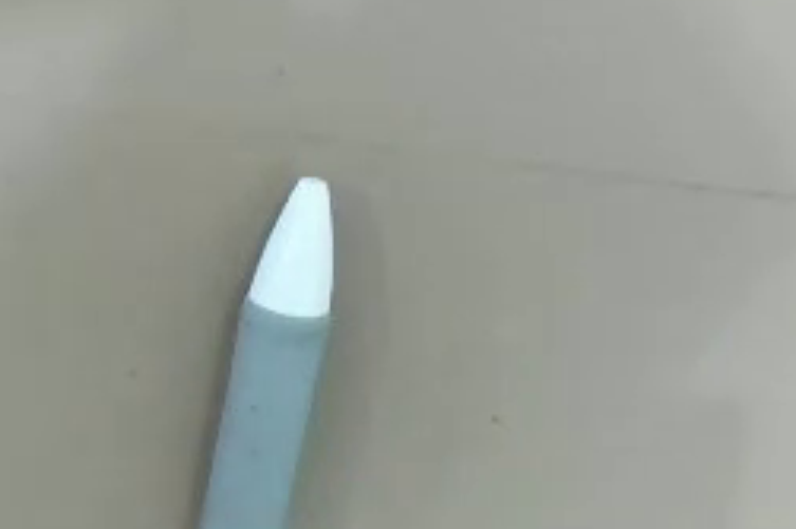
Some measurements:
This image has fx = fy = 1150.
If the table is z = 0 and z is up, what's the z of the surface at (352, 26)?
0.000 metres
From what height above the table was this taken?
0.140 metres
